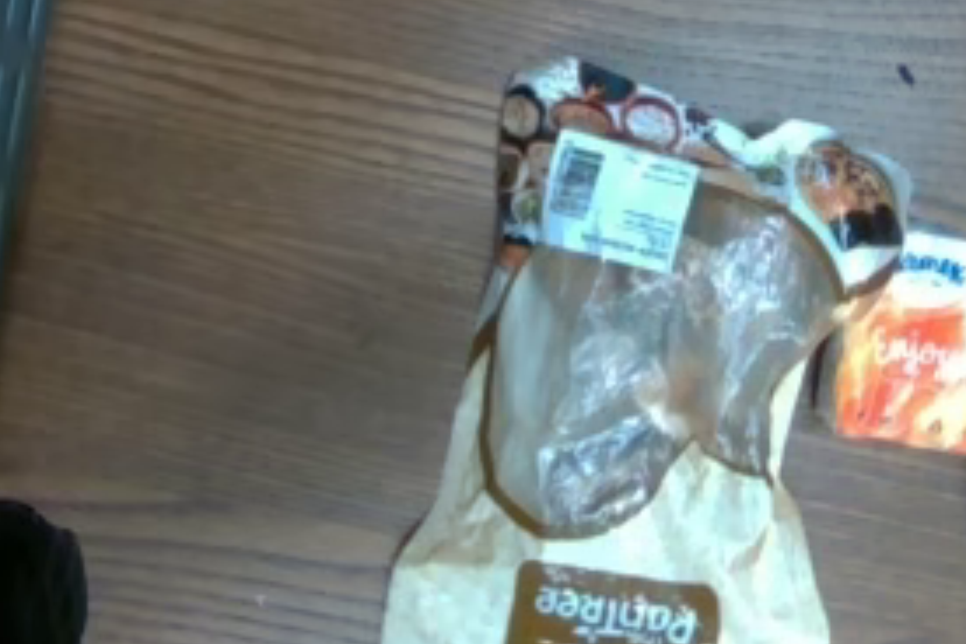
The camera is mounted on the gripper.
What would you say the width of the white printed label at column 617, row 204 is?
[A] 7.5 inches [B] 1.8 inches [C] 3.7 inches
B
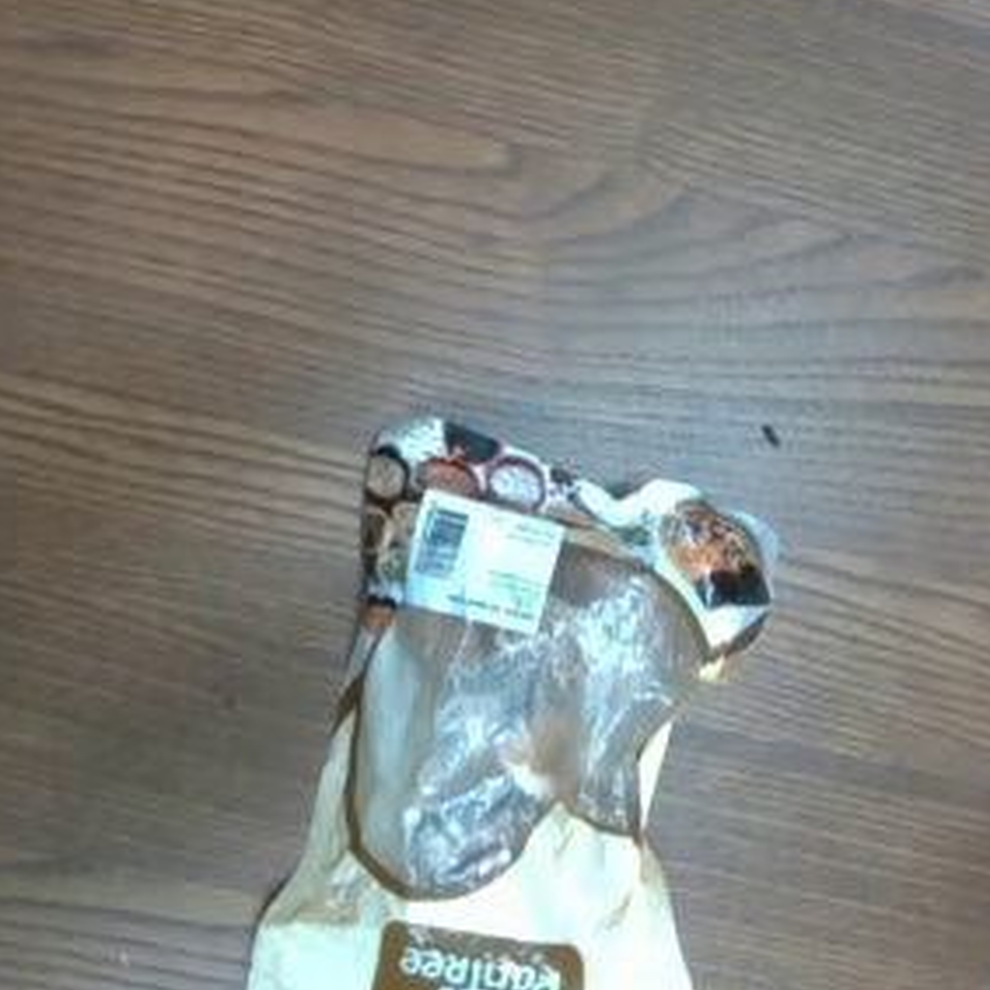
What would you say the width of the white barcode label at column 484, row 547 is?
[A] 0.5 inches [B] 0.9 inches [C] 1.8 inches [D] 3.5 inches
C
